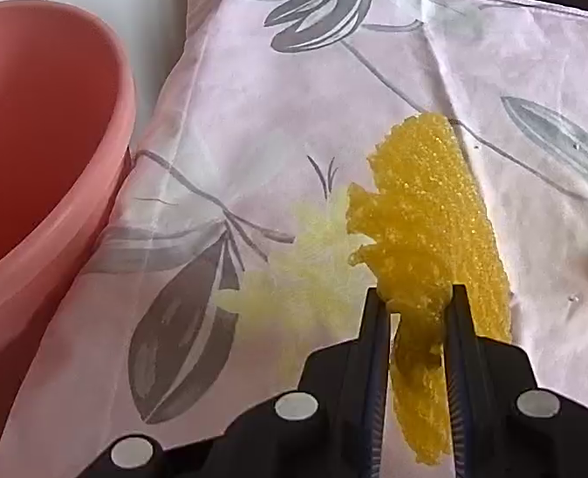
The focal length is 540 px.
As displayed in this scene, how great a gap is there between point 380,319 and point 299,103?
0.192 metres

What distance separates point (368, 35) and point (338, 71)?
45mm

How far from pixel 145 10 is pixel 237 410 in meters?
0.635

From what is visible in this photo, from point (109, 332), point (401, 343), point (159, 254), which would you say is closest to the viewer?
point (401, 343)

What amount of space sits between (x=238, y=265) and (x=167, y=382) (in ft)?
0.183

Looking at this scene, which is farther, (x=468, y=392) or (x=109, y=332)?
(x=109, y=332)

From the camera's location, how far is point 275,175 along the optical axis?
24.2 cm

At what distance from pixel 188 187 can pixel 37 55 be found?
0.155 metres

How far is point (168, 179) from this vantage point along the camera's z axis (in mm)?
228

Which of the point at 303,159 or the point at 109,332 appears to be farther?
the point at 303,159

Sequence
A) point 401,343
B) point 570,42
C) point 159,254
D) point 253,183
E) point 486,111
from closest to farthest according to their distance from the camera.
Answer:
point 401,343 < point 159,254 < point 253,183 < point 486,111 < point 570,42

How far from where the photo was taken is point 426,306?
0.109m

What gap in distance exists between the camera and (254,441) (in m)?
0.074

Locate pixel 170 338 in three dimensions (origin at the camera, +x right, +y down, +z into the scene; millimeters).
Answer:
(-45, 36, 189)

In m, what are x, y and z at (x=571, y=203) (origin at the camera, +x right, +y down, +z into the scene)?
(0.133, -0.015, 0.233)

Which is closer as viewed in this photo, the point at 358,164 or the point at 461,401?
the point at 461,401

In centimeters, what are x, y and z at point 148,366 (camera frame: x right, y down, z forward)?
(-5.2, 4.5, 18.0)

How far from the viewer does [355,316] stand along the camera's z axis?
19.9cm

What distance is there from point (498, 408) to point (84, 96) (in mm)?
283

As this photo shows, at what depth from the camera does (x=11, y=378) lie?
0.211m

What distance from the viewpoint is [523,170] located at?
0.247 m

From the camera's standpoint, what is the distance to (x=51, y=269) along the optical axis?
0.619 ft

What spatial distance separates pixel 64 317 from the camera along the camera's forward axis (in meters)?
0.187
